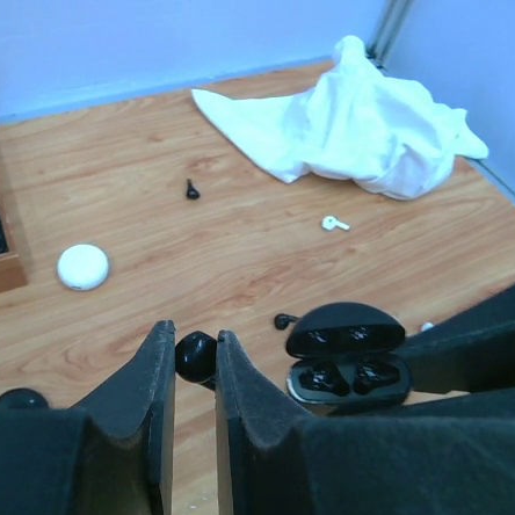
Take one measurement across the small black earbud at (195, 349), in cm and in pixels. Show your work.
Actual span ≈ 1.7 cm
Opposite edges: (194, 382), (196, 331)
Span in pixels = sqrt((196 - 194)^2 + (382 - 331)^2) = 51 px
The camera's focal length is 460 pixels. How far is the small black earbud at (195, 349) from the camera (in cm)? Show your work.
Distance from the camera = focal length * actual span / span in pixels = 460 * 1.7 / 51 = 15.3 cm
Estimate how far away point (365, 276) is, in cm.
49.6
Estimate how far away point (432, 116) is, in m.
0.50
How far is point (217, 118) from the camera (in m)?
0.60
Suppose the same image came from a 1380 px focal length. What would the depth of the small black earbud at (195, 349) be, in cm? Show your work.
Distance from the camera = focal length * actual span / span in pixels = 1380 * 1.7 / 51 = 46.0 cm
